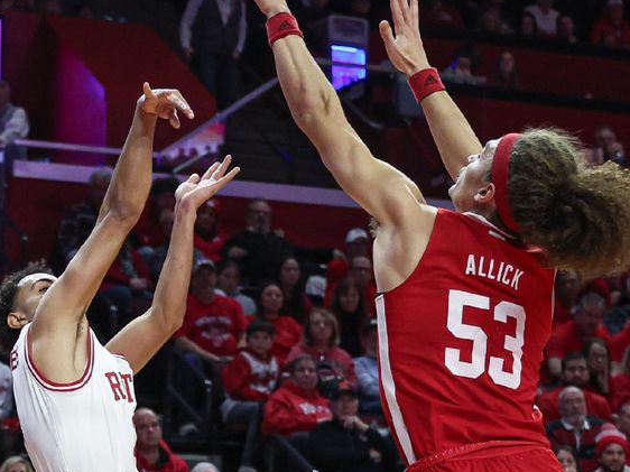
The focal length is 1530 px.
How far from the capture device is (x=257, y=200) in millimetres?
15755

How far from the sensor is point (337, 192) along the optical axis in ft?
52.4

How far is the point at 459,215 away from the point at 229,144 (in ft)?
35.6

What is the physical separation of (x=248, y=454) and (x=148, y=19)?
939 cm

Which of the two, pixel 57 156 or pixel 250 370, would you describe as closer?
pixel 250 370

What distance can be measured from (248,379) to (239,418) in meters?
0.40

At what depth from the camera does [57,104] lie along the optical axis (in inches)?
725

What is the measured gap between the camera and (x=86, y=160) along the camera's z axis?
1626 cm

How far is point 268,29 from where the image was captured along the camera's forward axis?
5.20m

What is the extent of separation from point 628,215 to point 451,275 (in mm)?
567

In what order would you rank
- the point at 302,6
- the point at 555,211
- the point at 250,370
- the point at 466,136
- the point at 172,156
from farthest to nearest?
the point at 302,6, the point at 172,156, the point at 250,370, the point at 466,136, the point at 555,211

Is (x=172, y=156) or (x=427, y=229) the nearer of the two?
(x=427, y=229)

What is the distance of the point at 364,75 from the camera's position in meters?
15.2

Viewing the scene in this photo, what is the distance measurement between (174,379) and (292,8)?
6.67 metres

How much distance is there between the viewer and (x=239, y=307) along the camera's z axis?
1401 cm

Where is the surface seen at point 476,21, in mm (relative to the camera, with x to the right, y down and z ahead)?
(2196, -2902, 20789)

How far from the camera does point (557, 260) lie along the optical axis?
4.75 m

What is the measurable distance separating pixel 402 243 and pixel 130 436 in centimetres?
133

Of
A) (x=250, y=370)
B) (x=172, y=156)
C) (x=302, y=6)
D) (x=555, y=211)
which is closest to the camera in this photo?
(x=555, y=211)

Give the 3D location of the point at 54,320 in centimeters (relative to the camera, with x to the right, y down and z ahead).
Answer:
(-90, 29, 524)

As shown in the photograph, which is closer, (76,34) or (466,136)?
(466,136)

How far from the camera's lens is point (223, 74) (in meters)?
17.8

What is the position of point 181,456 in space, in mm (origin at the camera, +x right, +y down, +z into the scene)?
(-1127, 1858, 12806)
